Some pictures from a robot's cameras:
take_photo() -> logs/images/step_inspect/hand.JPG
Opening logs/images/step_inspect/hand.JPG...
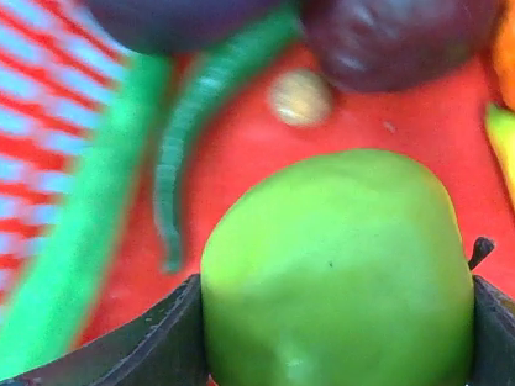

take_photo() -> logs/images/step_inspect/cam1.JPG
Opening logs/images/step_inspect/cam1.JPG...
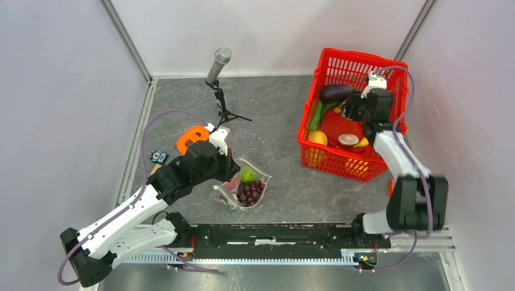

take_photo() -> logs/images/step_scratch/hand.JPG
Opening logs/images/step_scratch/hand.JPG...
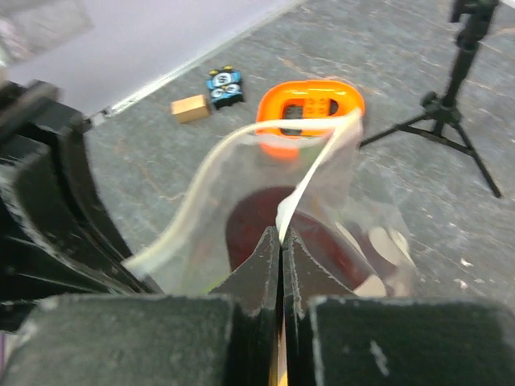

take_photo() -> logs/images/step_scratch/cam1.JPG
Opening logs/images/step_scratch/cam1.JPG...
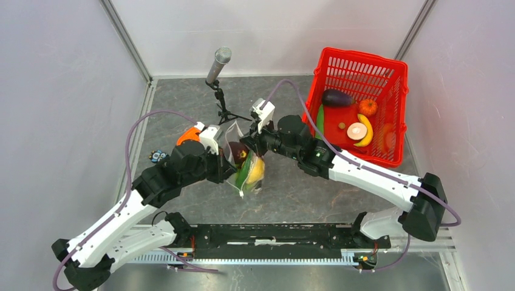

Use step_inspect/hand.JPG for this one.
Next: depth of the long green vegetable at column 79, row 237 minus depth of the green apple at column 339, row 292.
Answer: 12.0 cm
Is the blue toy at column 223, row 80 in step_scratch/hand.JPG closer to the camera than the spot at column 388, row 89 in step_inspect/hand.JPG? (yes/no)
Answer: no
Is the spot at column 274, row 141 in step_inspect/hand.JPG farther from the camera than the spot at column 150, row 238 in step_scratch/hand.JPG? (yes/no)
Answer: no
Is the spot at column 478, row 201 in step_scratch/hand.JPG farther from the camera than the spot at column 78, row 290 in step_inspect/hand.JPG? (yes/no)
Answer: yes
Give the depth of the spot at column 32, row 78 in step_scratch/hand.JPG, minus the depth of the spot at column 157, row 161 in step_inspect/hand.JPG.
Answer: 30.9 cm
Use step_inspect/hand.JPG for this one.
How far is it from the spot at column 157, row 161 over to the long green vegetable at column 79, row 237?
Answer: 5.6 cm
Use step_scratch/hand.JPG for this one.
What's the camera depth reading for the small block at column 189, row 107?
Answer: 53.1 cm
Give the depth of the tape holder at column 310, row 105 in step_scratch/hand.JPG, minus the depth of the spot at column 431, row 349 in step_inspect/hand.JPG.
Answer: 36.7 cm
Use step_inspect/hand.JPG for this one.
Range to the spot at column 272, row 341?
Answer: 11.2 cm
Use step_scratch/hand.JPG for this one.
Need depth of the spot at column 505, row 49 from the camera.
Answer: 47.7 cm
